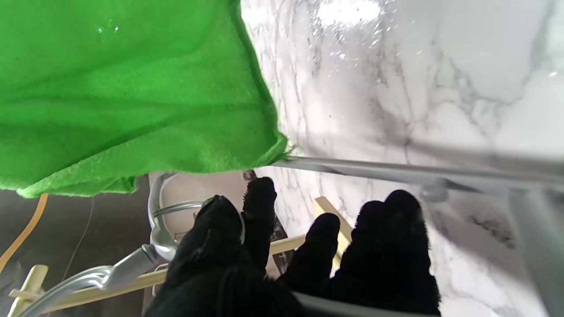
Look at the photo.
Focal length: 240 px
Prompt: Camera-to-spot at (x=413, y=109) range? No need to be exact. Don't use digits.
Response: Sixteen centimetres

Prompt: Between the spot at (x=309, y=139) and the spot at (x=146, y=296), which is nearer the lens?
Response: The spot at (x=309, y=139)

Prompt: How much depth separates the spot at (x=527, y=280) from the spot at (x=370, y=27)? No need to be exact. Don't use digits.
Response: Six centimetres

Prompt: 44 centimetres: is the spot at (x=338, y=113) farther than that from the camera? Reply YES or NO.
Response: NO

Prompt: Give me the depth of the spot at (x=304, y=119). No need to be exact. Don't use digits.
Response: Thirty-three centimetres

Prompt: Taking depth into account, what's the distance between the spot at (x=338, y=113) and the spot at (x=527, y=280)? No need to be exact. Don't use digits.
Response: Eighteen centimetres

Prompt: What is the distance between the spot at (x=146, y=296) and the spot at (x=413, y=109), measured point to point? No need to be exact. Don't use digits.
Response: Fifty-eight centimetres

